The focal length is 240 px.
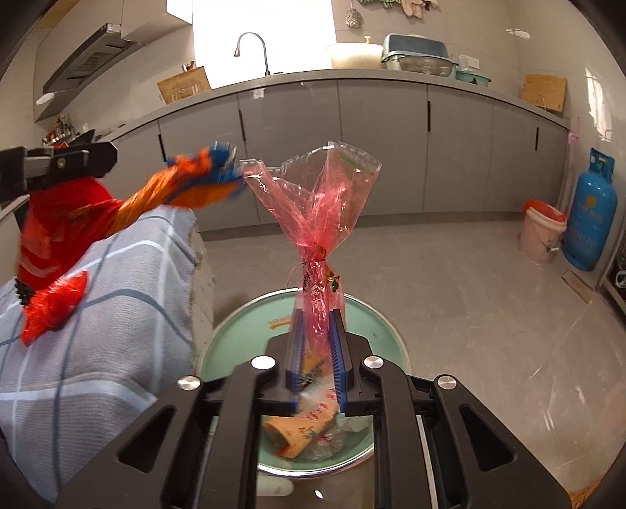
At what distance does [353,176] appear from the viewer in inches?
4.90

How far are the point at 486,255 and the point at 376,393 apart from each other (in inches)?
46.25

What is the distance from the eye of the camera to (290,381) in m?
0.070

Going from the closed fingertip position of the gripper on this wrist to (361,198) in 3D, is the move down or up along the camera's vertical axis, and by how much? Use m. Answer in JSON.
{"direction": "up", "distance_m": 0.068}

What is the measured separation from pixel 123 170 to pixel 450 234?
1.789 m

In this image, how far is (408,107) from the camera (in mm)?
847

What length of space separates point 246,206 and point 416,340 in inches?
37.11

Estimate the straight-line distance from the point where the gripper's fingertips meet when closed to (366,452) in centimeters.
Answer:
12.9

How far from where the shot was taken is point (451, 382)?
0.061 m

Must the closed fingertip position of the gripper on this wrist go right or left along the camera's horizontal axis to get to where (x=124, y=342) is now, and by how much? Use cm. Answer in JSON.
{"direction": "left", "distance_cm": 14.2}

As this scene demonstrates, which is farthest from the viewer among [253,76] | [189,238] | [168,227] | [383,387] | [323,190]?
[253,76]

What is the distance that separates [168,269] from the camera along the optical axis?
0.839 ft

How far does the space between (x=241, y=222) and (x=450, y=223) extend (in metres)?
1.129

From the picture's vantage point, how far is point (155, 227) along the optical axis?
11.74 inches

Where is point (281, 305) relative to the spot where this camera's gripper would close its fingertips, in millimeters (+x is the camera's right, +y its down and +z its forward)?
(-42, 24, 173)

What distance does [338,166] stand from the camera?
124mm

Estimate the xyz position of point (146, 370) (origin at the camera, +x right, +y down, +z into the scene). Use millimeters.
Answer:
(-123, 84, 132)

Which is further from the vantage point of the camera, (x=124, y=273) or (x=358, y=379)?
(x=124, y=273)

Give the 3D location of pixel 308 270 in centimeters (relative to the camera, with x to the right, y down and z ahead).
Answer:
(-0.2, 0.7, 13.0)

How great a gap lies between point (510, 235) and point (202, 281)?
57.97 inches

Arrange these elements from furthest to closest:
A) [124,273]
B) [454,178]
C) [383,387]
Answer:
1. [454,178]
2. [124,273]
3. [383,387]

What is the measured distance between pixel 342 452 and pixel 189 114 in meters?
1.221

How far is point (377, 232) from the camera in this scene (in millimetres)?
1156

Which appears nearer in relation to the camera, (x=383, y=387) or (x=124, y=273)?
(x=383, y=387)

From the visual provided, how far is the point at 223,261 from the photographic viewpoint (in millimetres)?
1096

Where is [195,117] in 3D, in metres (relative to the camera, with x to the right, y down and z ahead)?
(-0.531, -0.627, 0.861)

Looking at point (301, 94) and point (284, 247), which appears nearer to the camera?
point (301, 94)
